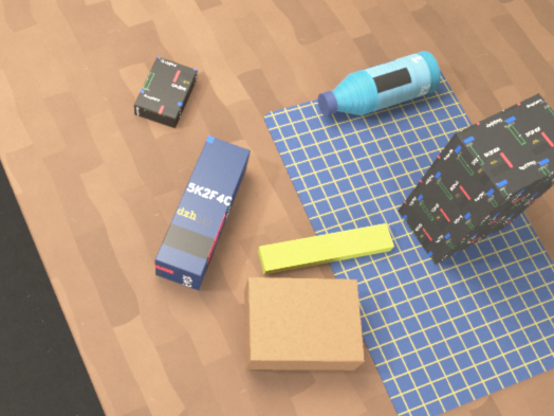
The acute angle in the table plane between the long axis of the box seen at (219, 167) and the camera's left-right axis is 72°.
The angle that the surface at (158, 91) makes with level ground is 0°.
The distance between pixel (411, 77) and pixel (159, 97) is 33.0 cm.
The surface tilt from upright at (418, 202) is 0°.
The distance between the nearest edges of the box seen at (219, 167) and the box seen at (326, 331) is 5.0 cm.
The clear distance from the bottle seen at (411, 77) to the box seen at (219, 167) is 12.6 cm.
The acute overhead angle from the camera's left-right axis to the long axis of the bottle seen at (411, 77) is 25°.
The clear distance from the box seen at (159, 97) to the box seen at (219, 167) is 5.6 cm.
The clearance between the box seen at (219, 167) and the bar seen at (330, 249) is 4.9 cm.
